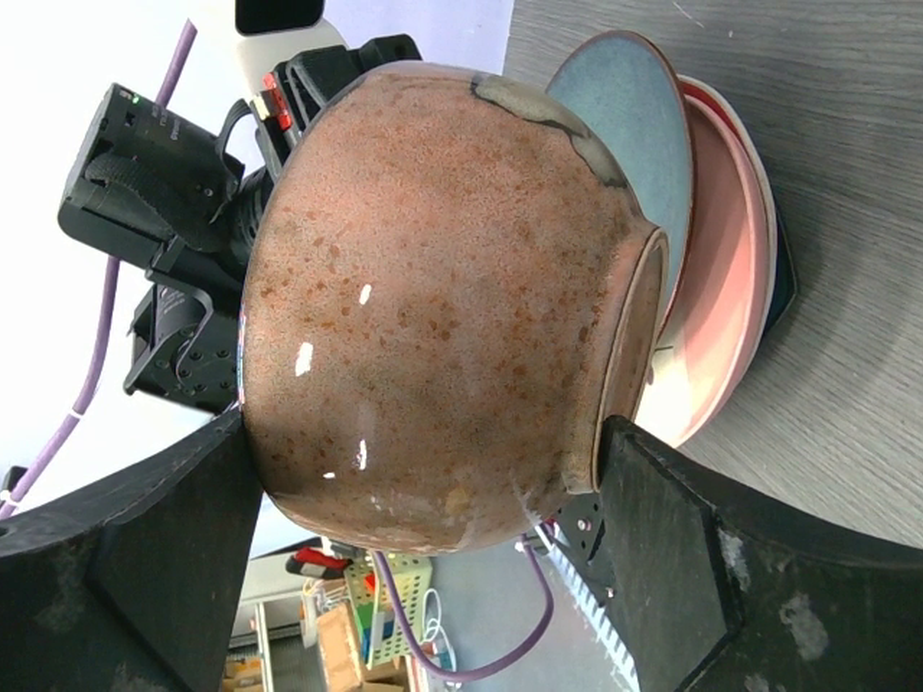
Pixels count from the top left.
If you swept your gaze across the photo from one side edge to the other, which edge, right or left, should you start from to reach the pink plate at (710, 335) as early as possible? right
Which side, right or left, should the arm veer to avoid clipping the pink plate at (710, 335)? left
